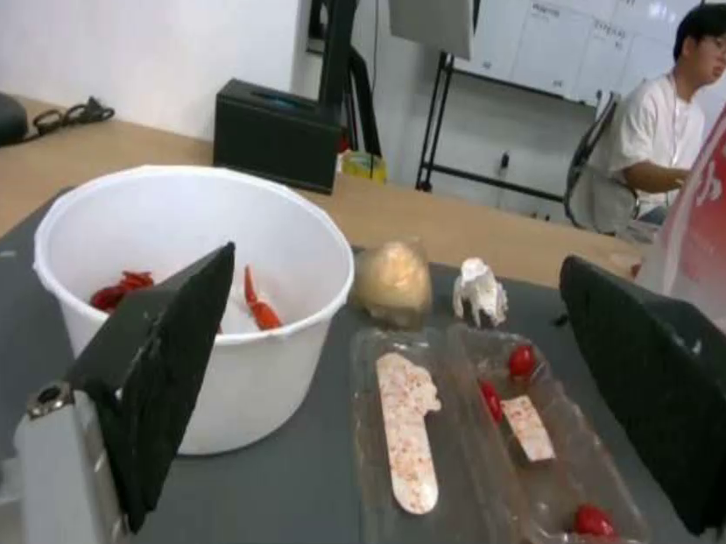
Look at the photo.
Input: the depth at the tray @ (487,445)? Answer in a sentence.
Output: The tray @ (487,445) sits 334 millimeters from the camera.
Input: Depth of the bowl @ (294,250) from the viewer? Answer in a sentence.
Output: The camera sees the bowl @ (294,250) at a depth of 405 millimeters.
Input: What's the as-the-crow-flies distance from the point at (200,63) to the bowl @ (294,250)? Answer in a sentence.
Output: Taking depth into account, the point at (200,63) and the bowl @ (294,250) are 494 millimeters apart.
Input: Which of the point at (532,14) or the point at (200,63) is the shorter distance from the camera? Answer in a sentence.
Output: The nearer to the camera, of the point at (532,14) and the point at (200,63), is the point at (200,63).
